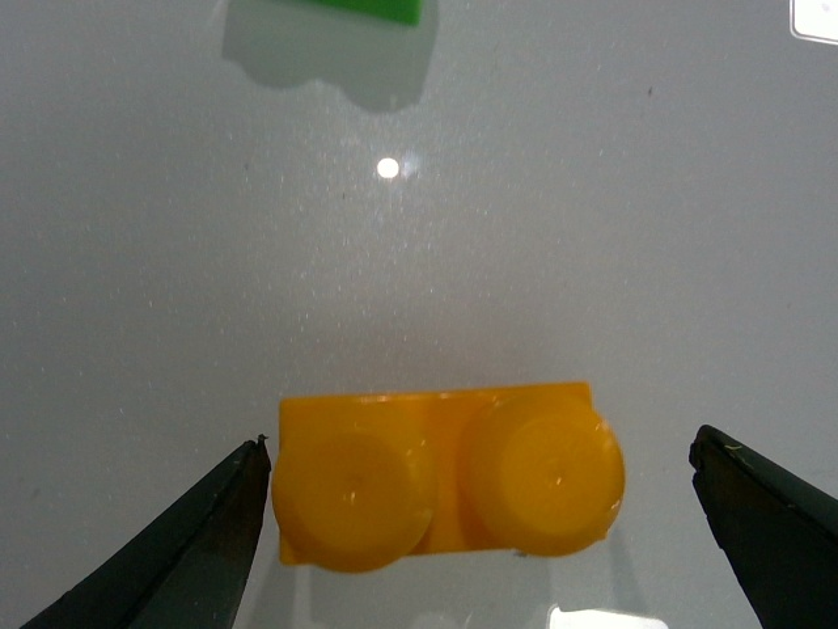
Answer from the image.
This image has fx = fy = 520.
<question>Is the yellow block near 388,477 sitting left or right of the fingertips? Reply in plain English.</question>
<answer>It's left for the yellow block near 388,477.</answer>
